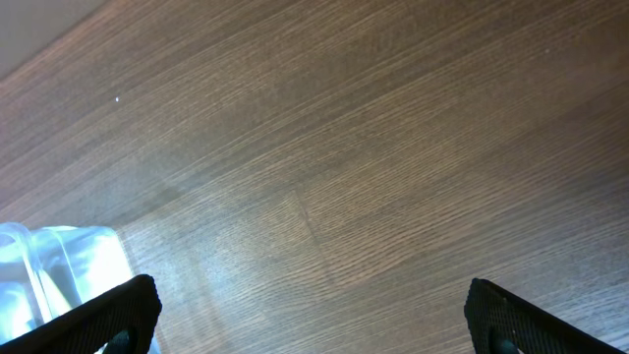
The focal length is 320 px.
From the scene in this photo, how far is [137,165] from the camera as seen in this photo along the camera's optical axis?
33.3 cm

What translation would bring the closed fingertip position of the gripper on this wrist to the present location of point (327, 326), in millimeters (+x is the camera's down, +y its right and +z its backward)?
(101, 15, -192)

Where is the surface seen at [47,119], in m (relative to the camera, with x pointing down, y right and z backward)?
(-0.064, -0.300, -0.358)

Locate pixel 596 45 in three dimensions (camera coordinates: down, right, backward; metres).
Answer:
(-0.106, 0.232, -0.257)

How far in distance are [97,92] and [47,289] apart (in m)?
0.214

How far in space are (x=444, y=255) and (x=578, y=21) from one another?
0.223m

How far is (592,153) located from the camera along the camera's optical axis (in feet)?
0.832

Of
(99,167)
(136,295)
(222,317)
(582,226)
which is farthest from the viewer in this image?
(99,167)

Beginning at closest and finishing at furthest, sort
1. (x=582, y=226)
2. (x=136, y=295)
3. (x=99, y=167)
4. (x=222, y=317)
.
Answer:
1. (x=136, y=295)
2. (x=582, y=226)
3. (x=222, y=317)
4. (x=99, y=167)

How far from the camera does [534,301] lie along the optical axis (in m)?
0.256

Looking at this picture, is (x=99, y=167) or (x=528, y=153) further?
(x=99, y=167)

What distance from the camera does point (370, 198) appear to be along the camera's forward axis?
11.24 inches

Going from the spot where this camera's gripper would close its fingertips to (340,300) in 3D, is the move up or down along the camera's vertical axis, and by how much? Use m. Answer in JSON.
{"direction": "down", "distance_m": 0.077}

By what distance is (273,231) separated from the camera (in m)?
0.301

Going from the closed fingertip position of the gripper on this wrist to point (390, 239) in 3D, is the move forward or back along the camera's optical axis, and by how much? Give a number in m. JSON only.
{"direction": "forward", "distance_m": 0.186}

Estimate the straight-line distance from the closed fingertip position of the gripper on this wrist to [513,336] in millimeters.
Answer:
52

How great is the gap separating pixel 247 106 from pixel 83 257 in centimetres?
23.4

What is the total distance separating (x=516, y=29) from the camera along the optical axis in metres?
0.269

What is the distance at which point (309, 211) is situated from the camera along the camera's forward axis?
0.970 ft

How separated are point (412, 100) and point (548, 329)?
243 millimetres

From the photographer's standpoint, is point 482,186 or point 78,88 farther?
point 78,88

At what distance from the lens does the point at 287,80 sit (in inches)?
12.05

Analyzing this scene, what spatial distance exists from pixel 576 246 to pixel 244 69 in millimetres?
328

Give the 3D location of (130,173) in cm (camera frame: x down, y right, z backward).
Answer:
(-0.3, -19.1, -33.4)

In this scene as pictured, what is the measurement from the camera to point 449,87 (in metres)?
0.277

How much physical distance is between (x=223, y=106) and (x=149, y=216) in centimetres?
13.7
